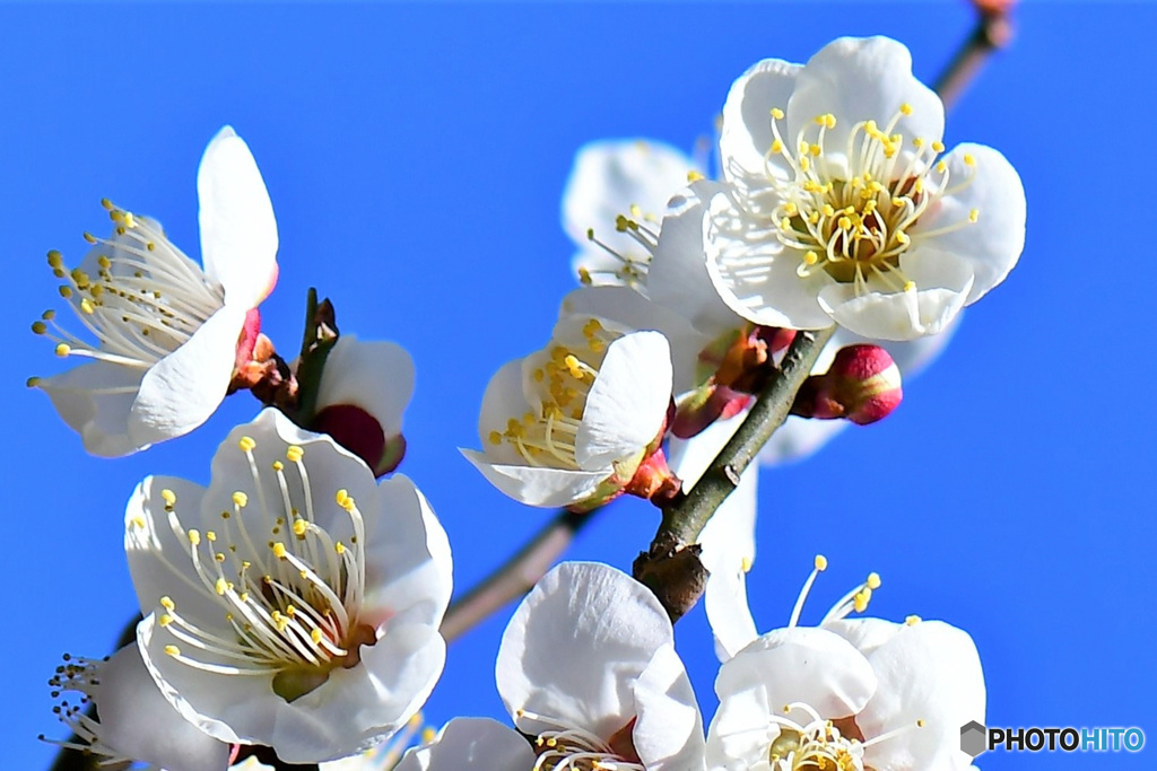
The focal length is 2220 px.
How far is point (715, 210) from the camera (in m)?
0.164
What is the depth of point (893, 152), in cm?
16.9
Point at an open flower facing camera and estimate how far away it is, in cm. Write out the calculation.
Position in the image: (288, 593)
Opposite edges: (177, 479), (399, 725)
Size in the image = √((399 − 177)² + (725 − 479)²) = 331 px
Actual size ≈ 2.3 cm
Distance from the camera = focal length × actual size ÷ size in the image = 2220 × 2.3 ÷ 331 = 15.4 cm
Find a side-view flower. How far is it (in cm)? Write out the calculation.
Position in the image: (165, 310)
Opposite edges: (85, 447), (253, 163)
Size in the image = √((253 − 85)² + (447 − 163)²) = 330 px
Actual size ≈ 2.5 cm
Distance from the camera = focal length × actual size ÷ size in the image = 2220 × 2.5 ÷ 330 = 16.8 cm
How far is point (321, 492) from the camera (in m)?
0.157
